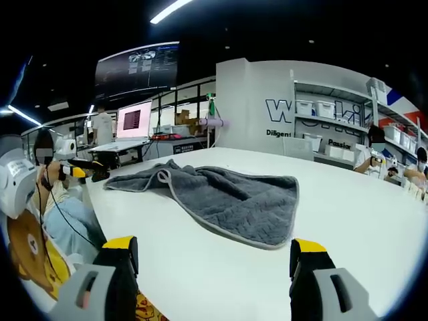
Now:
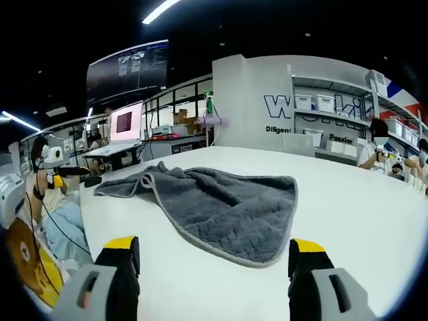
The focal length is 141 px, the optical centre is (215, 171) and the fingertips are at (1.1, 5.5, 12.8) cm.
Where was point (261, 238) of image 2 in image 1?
[271, 226]
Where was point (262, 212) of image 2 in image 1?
[270, 206]
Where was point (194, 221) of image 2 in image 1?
[212, 212]
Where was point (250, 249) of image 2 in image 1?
[263, 234]
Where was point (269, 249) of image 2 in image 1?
[278, 234]
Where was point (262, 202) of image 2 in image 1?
[270, 198]
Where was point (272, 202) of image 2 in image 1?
[278, 198]
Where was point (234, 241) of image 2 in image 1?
[249, 228]
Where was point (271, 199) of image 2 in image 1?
[277, 195]
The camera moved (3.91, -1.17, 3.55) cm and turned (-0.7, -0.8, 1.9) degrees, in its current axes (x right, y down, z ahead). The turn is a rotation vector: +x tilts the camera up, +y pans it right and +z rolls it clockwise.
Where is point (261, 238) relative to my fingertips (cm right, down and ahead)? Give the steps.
In image 1: (271, 226)
Lens distortion: significant, but it mostly cancels in the depth
With the camera's turn undone = (271, 226) rotated by (0.7, 0.8, -1.9) degrees = (275, 222)
Disparity in y = 222 - 238 = -16 px
Pixels from centre = 222 - 171 = 51 px
Depth = (focal length * move down - pixels from centre * move ahead) / disparity = (141 * (-1.17) - 51 * 3.55) / (-16) = (-164.97 - 181.05) / (-16) = -346.02 / (-16) = 21.6 cm
Right of the camera: about 8.1 cm
Down from the camera: about 11.6 cm
Offset = (right, down, depth) - fingertips = (8.1, 11.6, 21.6) - (1.1, 5.5, 12.8) = (7.0, 6.1, 8.8) cm
Between the fingers? no
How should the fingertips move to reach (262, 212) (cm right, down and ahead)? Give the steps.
In image 1: (270, 206)
Lens distortion: too large to triangulate
Depth by eye: about 27.4 cm
Right of the camera: about 9.9 cm
Down from the camera: about 8.6 cm
Offset = (right, down, depth) - fingertips = (9.9, 8.6, 27.4) - (1.1, 5.5, 12.8) = (8.8, 3.1, 14.6) cm
Between the fingers? no
